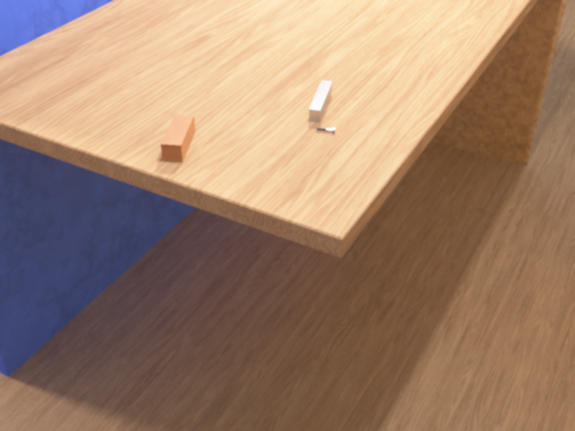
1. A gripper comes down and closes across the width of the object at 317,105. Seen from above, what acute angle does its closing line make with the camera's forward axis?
77°
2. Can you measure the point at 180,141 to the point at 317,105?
20.7 centimetres
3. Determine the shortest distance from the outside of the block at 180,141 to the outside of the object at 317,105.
15.8 centimetres
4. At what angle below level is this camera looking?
37°
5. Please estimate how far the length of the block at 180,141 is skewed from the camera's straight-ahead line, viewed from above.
6°
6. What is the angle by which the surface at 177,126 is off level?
0°
